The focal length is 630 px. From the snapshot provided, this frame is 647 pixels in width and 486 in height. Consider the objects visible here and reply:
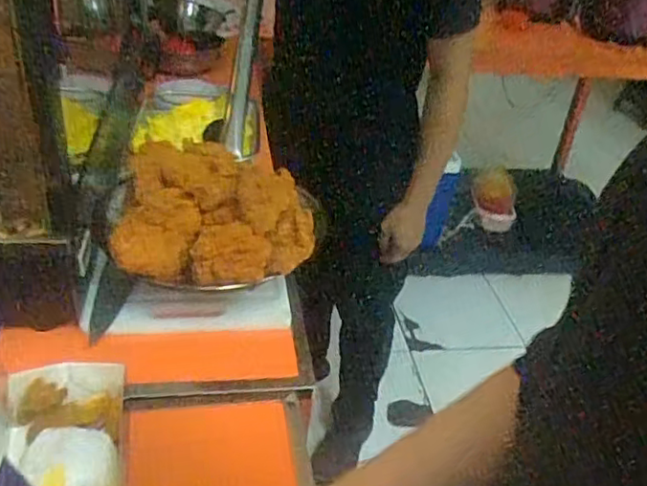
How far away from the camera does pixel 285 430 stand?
0.70m

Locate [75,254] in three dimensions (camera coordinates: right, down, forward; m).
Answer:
(-0.283, 0.014, 0.722)

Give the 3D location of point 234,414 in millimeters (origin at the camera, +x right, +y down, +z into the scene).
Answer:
(-95, 185, 683)

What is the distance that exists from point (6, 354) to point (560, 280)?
66.0cm

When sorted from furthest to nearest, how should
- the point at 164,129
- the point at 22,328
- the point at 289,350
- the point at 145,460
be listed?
the point at 164,129 > the point at 289,350 > the point at 22,328 > the point at 145,460

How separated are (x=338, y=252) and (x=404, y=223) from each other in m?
0.08

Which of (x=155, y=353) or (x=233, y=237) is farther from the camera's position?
(x=155, y=353)

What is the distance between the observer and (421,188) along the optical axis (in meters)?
0.71

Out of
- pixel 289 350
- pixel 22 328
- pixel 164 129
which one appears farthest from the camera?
pixel 164 129

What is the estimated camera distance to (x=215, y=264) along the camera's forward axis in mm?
691

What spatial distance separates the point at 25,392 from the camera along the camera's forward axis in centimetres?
61.2

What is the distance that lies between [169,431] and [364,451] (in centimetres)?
21.6

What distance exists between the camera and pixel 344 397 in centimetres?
71.7

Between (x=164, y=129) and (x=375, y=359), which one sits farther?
(x=164, y=129)

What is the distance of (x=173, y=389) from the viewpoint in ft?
2.24

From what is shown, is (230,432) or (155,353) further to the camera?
(155,353)

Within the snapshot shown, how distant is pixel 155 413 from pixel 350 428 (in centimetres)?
21.8

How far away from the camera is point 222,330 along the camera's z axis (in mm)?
790

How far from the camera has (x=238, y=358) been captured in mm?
819

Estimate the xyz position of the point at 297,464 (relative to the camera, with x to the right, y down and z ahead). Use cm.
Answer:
(-2.9, 24.6, 70.3)

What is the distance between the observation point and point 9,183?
0.69m

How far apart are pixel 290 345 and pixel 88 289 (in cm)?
25.9

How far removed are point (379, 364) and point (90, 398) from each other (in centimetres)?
31.8
